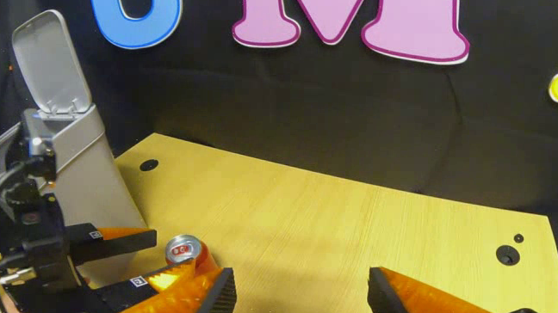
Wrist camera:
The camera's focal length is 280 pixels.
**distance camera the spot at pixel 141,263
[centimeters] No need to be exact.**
45 centimeters.

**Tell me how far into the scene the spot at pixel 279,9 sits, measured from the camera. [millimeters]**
362 millimeters.

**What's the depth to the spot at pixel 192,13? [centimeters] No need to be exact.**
42 centimeters.

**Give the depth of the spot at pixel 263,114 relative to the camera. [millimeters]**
561 millimeters.

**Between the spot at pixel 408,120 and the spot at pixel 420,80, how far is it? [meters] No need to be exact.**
0.09 meters.

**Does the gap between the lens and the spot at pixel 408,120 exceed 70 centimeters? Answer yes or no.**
No.

